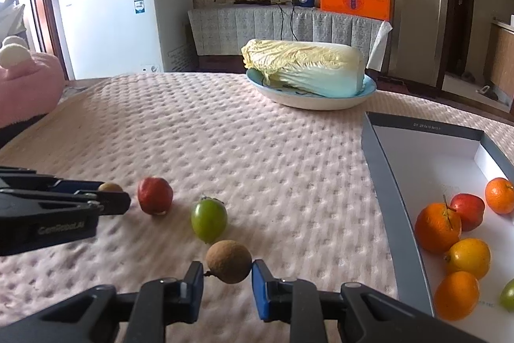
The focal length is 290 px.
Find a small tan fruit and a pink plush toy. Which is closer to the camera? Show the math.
Small tan fruit: pixel (228, 259), depth: about 14.4 cm
Pink plush toy: pixel (18, 87), depth: about 36.7 cm
Comparison: 14.4 < 36.7
Closer to the camera: small tan fruit
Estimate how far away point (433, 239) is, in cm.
17.1
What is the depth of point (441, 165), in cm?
26.7
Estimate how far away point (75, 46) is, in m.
1.721
